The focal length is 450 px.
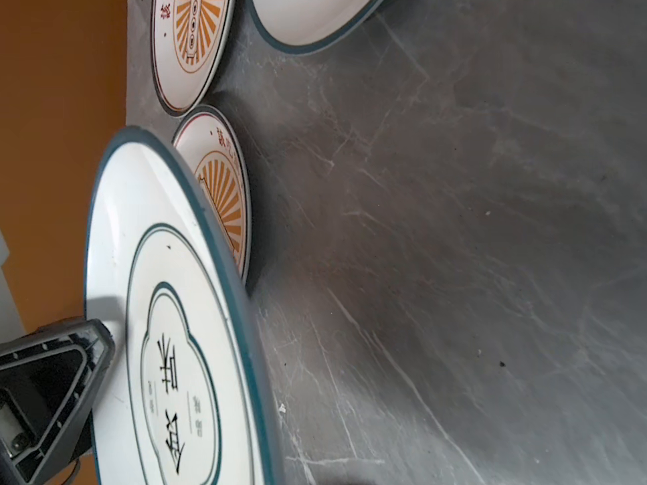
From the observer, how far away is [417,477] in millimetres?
210

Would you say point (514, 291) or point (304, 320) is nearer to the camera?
point (514, 291)

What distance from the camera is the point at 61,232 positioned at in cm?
57.8

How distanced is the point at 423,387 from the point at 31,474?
18.4 cm

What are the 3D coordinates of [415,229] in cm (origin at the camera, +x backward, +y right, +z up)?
(-21.5, 4.1, 0.5)

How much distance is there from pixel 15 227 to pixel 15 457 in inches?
17.94

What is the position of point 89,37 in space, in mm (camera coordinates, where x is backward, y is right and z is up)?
(-587, -311, 252)

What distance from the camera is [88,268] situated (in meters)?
0.199

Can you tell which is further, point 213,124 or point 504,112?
point 213,124

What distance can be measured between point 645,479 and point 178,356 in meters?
0.150

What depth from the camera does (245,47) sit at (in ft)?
1.134

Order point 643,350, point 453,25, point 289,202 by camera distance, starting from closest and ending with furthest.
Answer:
point 643,350, point 453,25, point 289,202

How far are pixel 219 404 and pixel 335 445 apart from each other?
154mm

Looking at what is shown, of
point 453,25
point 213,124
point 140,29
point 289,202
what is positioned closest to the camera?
point 453,25

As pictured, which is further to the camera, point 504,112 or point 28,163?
point 28,163

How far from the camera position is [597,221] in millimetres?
157

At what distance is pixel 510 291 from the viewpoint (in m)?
0.179

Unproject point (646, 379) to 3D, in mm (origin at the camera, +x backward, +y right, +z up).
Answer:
(-145, 98, -40)

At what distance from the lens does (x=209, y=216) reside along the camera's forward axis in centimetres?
9.4

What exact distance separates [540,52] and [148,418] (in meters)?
0.195

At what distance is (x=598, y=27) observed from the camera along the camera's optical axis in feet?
0.523

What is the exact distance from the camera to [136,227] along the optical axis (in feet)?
0.539

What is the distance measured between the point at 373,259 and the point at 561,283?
9.1cm
